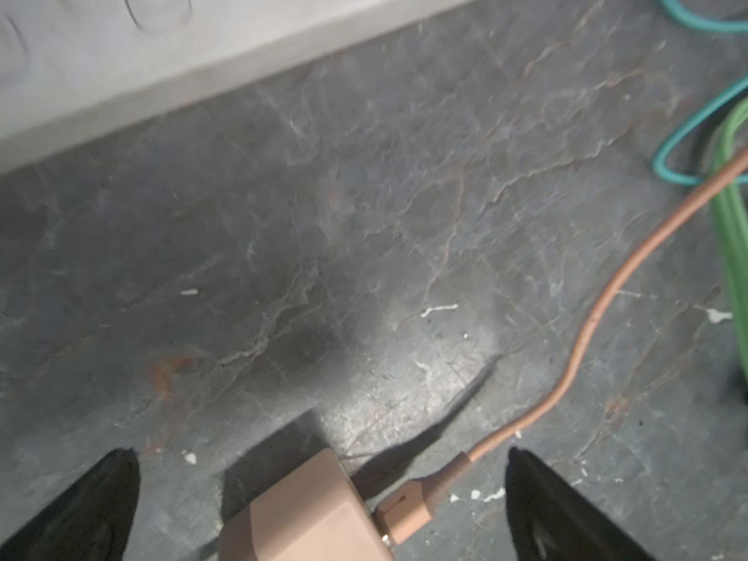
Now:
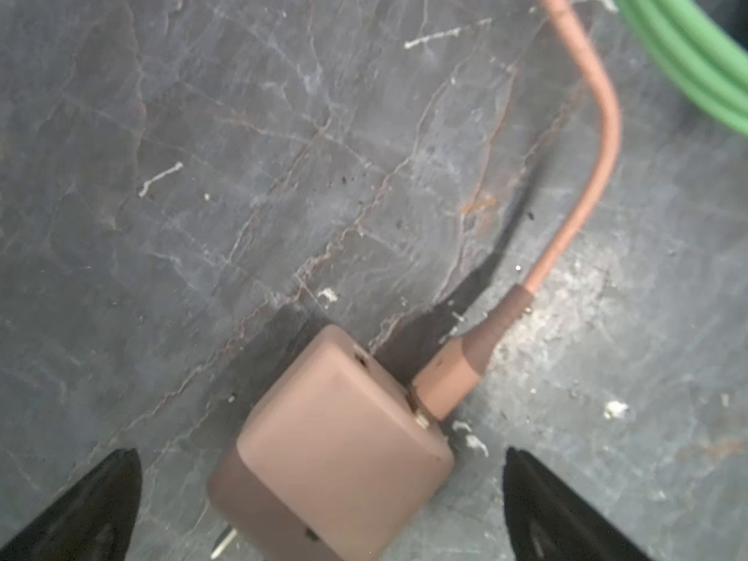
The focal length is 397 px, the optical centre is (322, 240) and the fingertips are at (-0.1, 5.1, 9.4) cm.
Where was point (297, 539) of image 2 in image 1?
out of view
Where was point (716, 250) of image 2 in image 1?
[715, 476]
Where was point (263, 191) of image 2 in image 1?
[502, 347]
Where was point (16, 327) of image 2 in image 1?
[288, 380]
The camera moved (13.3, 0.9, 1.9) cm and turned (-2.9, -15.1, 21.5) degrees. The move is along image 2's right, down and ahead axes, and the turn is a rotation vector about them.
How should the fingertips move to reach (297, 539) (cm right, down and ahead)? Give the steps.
Same point in image 1: out of view, so can't triangulate
Depth ≈ 8.9 cm
Right of the camera ≈ -0.6 cm
Down from the camera ≈ 6.3 cm
Offset = (right, down, depth) - fingertips = (-0.6, 6.3, 8.9) - (-0.1, 5.1, 9.4) = (-0.5, 1.2, -0.5) cm
If I closed now, would that point be between the fingertips? yes
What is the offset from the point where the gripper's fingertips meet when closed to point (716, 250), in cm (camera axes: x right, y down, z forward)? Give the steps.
Same point in image 1: (715, 476)
Lens distortion: small
Corrected for the turn = (715, 476) rotated by (2.9, 15.1, -21.5) degrees = (1085, 298)
Shift in x = 1085 - 716 = 369 px
Pixels from centre = 1085 - 322 = 763 px
Depth = (focal length × move right - pixels from centre × move ahead) / shift = (397 × 13.3 - 763 × 1.9) / 369 = (5280.1 - 1449.7) / 369 = 3830.4 / 369 = 10.4 cm
Right of the camera = (x - centre x) × depth / focal length = (716 - 322) × 10.4 / 397 = 10.3 cm
Down from the camera = (y - centre y) × depth / focal length = (250 - 240) × 10.4 / 397 = 0.3 cm
Offset = (right, down, depth) - fingertips = (10.3, 0.3, 10.4) - (-0.1, 5.1, 9.4) = (10.4, -4.8, 1.0) cm
If I closed now, would that point be between the fingertips? no
